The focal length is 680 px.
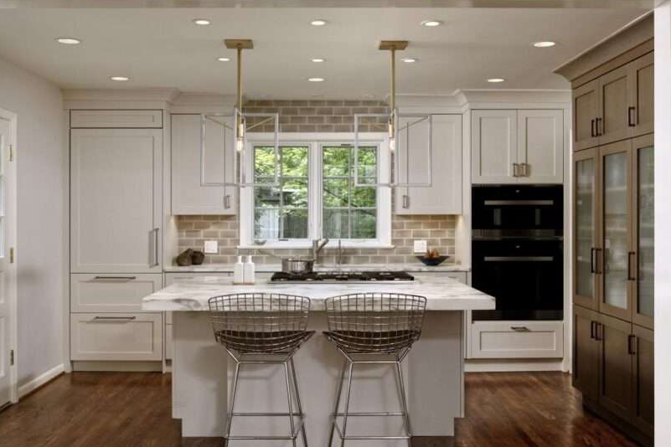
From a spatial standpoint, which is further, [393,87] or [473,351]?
[473,351]

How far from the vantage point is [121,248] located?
5.96 meters

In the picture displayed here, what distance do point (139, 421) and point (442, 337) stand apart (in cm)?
207

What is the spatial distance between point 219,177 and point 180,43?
1951mm

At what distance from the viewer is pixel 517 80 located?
559cm

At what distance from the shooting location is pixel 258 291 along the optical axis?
3.95 metres

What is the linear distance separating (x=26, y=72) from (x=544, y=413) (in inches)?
178

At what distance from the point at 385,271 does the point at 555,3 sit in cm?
340

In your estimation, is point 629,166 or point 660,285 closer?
point 660,285

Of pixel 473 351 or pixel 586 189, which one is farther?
pixel 473 351

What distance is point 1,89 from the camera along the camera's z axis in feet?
15.4

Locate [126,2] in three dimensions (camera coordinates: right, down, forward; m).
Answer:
(-0.73, -0.77, 2.36)

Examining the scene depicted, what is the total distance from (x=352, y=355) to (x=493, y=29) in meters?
2.08

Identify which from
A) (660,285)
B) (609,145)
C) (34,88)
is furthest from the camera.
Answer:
(34,88)

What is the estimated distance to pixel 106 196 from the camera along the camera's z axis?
595 cm

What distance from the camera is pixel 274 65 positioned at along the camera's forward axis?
501 cm

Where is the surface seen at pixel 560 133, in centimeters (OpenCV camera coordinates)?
(200, -80, 615)

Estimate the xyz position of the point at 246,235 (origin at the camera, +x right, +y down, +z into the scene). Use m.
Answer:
(-0.85, 0.12, 6.51)

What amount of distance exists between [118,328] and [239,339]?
2.76 metres

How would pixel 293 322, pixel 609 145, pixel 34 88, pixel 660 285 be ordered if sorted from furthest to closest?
pixel 34 88
pixel 609 145
pixel 293 322
pixel 660 285

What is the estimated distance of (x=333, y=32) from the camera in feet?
13.5

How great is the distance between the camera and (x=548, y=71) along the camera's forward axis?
5.24 meters

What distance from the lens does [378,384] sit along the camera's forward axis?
3.93 metres
